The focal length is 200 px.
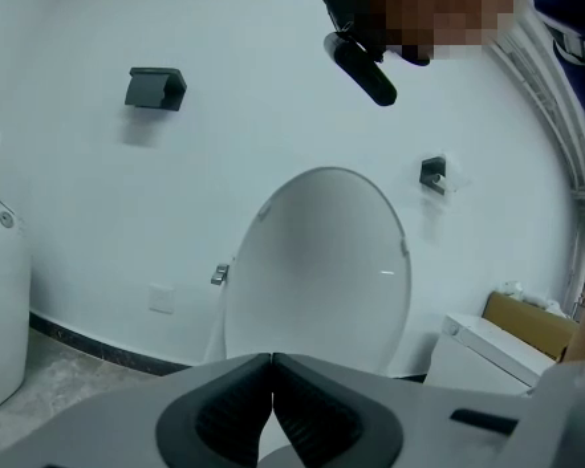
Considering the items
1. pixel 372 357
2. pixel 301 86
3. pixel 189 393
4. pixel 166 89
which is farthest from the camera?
pixel 301 86

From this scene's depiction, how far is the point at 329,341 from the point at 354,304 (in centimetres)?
9.1

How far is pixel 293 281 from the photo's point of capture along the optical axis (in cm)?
36.7

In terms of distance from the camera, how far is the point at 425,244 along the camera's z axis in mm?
891

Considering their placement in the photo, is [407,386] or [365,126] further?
[365,126]

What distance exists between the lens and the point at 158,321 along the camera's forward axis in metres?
0.626

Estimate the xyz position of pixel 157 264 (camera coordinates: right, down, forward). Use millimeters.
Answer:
(-488, 102, 622)

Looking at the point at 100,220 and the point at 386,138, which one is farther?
the point at 386,138

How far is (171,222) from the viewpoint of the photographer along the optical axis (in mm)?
630

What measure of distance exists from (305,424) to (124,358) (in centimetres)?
99.5

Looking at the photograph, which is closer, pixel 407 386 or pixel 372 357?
pixel 407 386

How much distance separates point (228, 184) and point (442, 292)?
1.190 metres

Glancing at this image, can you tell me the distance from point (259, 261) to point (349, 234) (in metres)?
0.190

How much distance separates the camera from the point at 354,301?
387 mm

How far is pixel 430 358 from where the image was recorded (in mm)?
984

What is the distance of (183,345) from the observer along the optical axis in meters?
0.650

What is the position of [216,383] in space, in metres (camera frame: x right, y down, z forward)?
(-0.030, 0.061, 0.064)

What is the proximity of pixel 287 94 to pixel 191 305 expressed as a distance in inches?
34.49

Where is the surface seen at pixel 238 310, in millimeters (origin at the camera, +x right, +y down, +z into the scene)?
(-96, 137, 331)

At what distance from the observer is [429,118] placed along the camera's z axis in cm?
85.7

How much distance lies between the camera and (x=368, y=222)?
16.49 inches

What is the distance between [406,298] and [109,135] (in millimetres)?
1093

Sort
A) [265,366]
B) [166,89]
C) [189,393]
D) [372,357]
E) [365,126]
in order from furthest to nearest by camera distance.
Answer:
[365,126] → [166,89] → [372,357] → [265,366] → [189,393]
